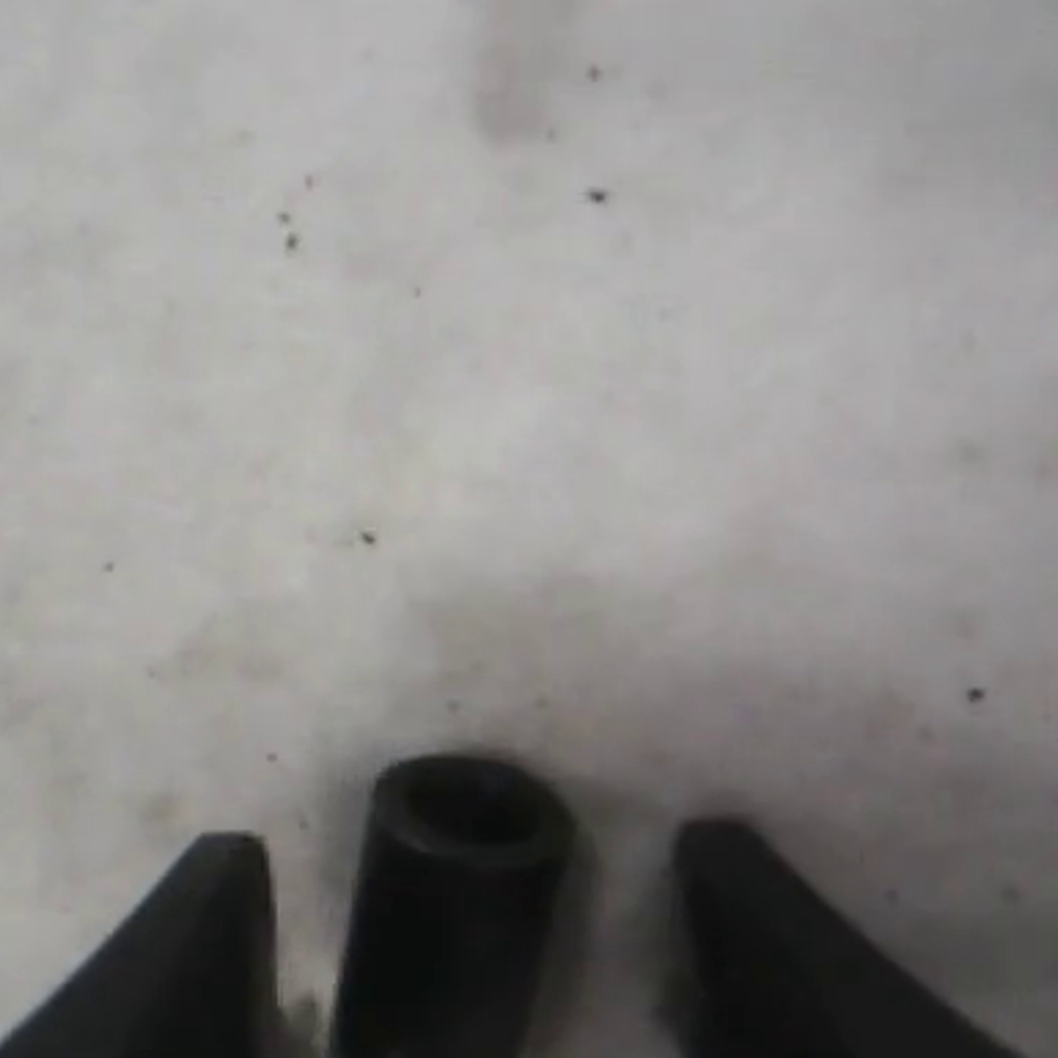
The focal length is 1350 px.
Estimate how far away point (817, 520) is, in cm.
11.1
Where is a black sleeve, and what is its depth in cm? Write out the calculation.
Location: (449, 968)
Edges: (346, 951), (540, 990)
Span in pixels = √((540 - 346)² + (990 - 951)²) = 198 px
Actual span ≈ 1.8 cm
Depth = focal length · actual span / span in pixels = 1350 · 1.8 / 198 = 12.3 cm
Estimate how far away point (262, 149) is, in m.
0.12
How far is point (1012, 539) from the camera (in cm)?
10.8
